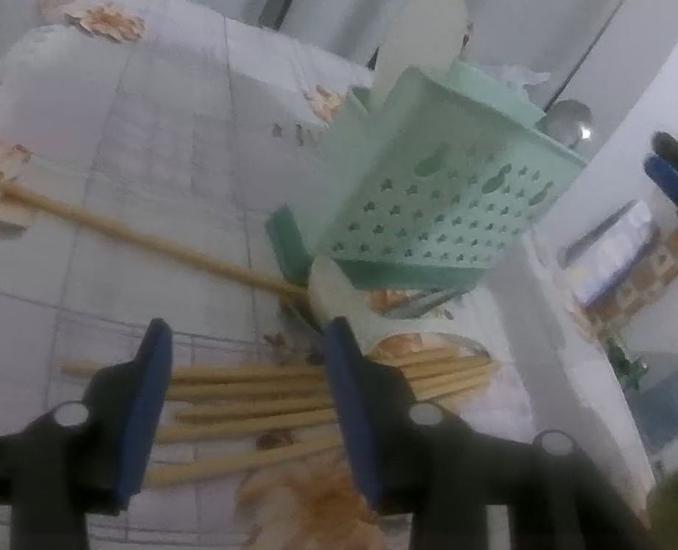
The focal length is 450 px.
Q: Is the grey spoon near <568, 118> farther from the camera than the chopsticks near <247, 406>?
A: Yes
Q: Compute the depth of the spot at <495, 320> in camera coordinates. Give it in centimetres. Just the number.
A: 36.8
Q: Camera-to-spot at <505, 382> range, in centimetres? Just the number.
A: 32.4
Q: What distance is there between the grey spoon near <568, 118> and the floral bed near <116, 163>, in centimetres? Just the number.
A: 31.0
